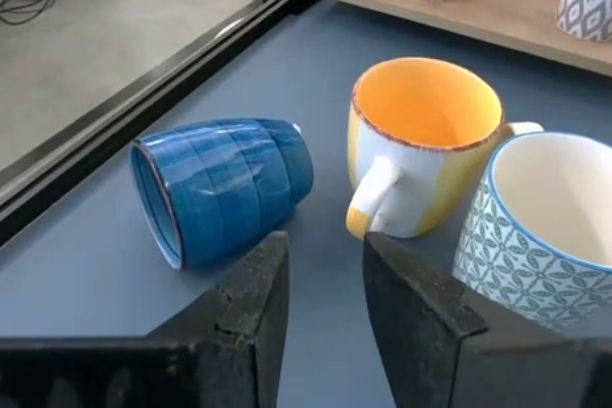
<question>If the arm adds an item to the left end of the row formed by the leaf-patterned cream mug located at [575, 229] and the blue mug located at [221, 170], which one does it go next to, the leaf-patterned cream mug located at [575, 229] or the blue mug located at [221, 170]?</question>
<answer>the blue mug</answer>
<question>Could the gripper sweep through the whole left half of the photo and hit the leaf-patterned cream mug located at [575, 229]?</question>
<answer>no</answer>
